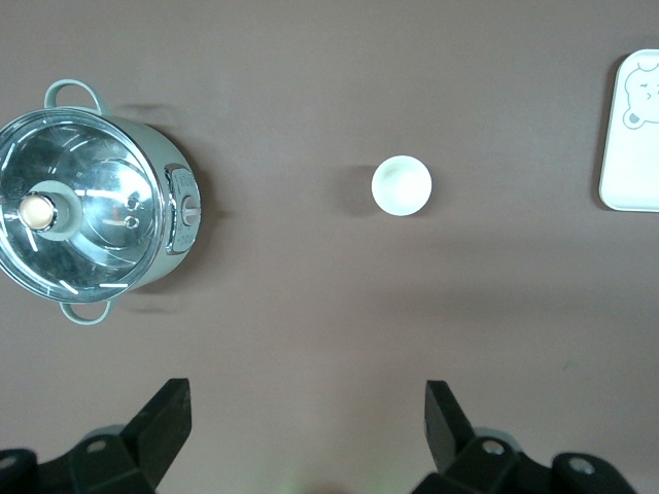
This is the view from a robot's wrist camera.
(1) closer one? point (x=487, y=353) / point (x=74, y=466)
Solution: Point (x=74, y=466) is in front.
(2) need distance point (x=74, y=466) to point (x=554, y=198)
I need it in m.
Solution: 0.644 m or so.
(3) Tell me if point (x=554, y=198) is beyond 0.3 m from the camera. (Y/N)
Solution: Y
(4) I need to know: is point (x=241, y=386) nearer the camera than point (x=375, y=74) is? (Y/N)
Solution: N
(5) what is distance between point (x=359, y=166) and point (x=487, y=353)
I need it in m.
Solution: I'd say 0.357 m.
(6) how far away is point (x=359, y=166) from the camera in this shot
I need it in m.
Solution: Roughly 0.595 m from the viewpoint.
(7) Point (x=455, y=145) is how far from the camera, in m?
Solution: It's 0.584 m away.
